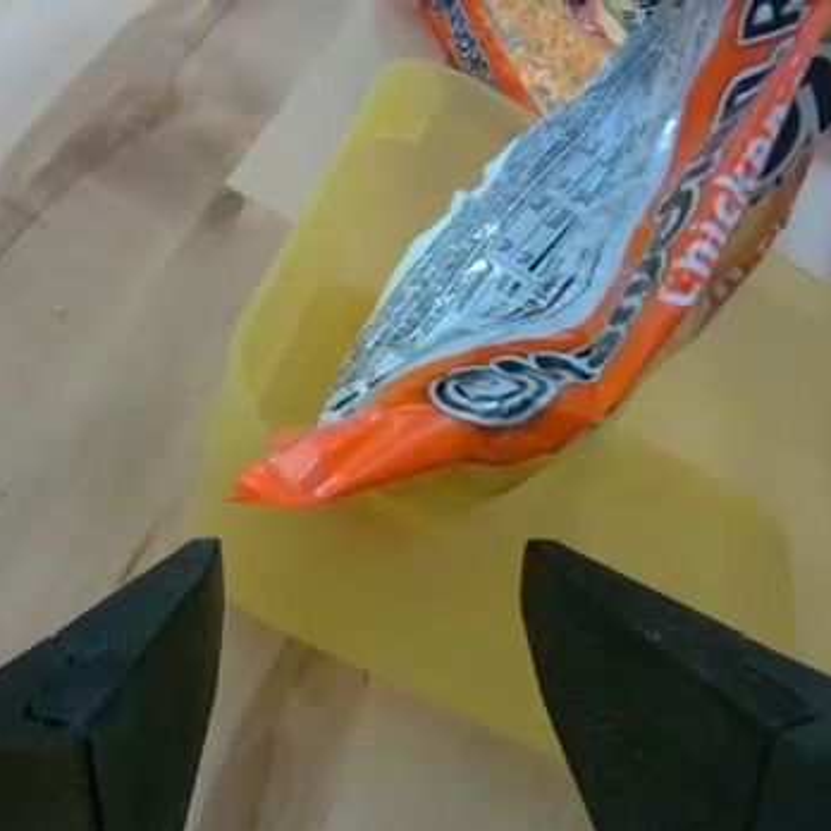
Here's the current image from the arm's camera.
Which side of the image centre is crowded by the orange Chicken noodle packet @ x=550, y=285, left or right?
Right.
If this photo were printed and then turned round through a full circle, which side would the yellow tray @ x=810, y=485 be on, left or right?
Right.
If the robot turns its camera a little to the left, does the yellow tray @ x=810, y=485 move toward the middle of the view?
No.
